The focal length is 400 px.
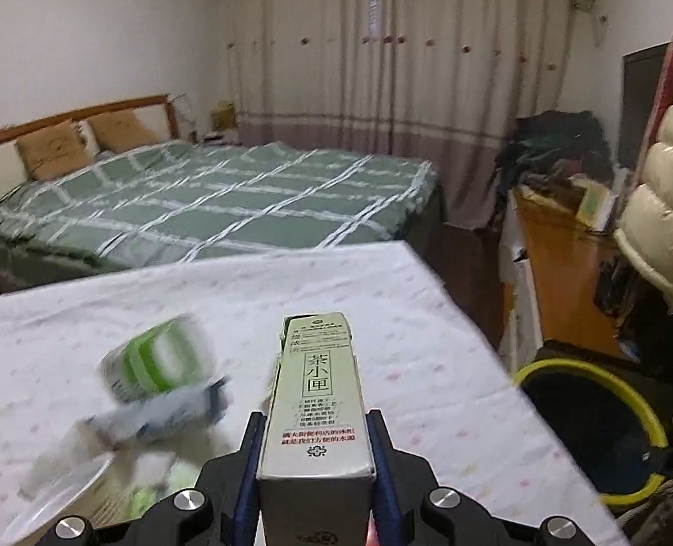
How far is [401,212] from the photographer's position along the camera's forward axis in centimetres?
136.6

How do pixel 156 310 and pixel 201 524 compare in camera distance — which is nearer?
pixel 201 524

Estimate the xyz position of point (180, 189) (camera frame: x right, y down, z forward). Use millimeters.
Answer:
(-695, -398, 1668)

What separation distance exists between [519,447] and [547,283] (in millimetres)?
825

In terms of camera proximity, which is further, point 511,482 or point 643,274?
point 643,274

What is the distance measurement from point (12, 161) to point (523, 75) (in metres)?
3.476

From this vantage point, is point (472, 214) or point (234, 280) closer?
point (234, 280)

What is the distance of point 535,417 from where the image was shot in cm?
31.0

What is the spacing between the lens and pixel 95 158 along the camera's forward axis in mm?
2089

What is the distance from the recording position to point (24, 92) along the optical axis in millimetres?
1676

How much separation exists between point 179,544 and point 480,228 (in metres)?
3.223

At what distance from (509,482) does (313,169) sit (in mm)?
1853

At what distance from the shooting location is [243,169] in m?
1.990

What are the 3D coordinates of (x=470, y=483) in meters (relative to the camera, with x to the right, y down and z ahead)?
(0.102, 0.151, 0.248)

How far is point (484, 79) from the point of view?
8.534ft

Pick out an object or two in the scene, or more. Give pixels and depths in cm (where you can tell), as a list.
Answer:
- tall beige tea carton [317,395]: 12.5 cm
- wrapper [160,421]: 20.5 cm
- white lid [58,504]
- green bed [218,210]: 138.0 cm
- white dotted tablecloth [160,306]: 44.2 cm
- green-and-white cup [160,360]: 23.1 cm

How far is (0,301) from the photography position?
0.413 m

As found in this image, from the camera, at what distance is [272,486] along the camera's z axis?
8.9cm
